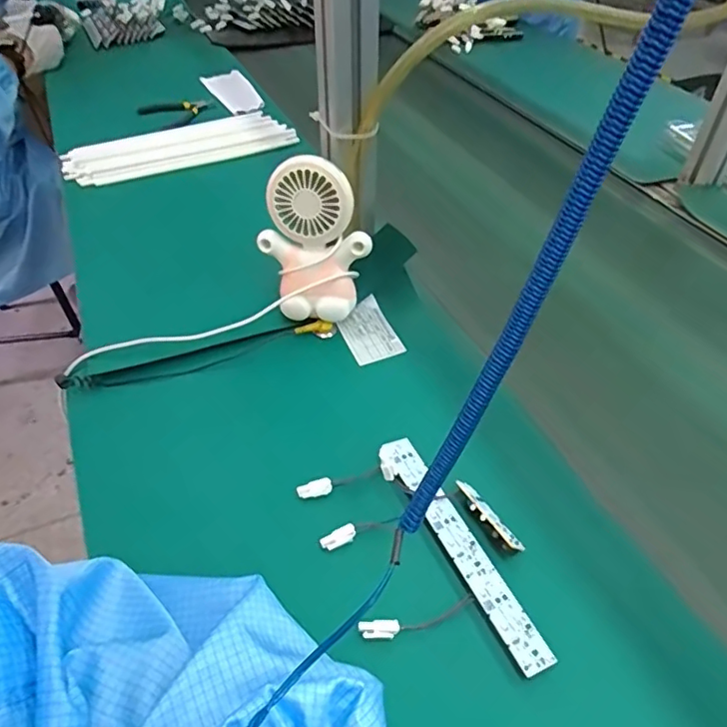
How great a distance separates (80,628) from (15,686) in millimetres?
45

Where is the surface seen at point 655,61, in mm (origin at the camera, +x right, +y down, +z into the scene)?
(91, -94, 180)

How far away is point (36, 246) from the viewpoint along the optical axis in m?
1.34

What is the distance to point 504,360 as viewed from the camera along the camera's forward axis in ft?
0.82

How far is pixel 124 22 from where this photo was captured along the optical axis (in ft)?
4.51

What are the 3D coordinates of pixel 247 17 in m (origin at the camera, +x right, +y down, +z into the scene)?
(-0.288, -0.858, 1.434)

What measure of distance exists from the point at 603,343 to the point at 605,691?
0.28m

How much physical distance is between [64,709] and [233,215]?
0.84m

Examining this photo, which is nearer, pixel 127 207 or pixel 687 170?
pixel 687 170

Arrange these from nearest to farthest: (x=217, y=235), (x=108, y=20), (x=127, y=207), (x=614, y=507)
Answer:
(x=614, y=507), (x=127, y=207), (x=217, y=235), (x=108, y=20)

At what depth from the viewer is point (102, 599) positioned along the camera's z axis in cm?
34.5

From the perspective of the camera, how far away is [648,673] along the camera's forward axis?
1.479 ft

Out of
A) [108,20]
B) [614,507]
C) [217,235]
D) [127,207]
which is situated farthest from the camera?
[108,20]

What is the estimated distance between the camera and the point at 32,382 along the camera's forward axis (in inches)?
67.44

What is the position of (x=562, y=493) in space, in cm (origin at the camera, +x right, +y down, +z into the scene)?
(17.5, 11.4, 50.8)

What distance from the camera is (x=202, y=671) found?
305mm

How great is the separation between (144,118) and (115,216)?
0.25m

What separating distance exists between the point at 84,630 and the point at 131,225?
742 mm

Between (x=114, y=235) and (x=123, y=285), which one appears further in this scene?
(x=123, y=285)

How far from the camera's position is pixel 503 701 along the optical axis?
0.47m

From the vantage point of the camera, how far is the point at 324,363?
58.3cm

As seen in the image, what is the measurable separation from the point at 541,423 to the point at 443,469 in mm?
260

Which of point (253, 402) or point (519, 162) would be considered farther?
point (519, 162)
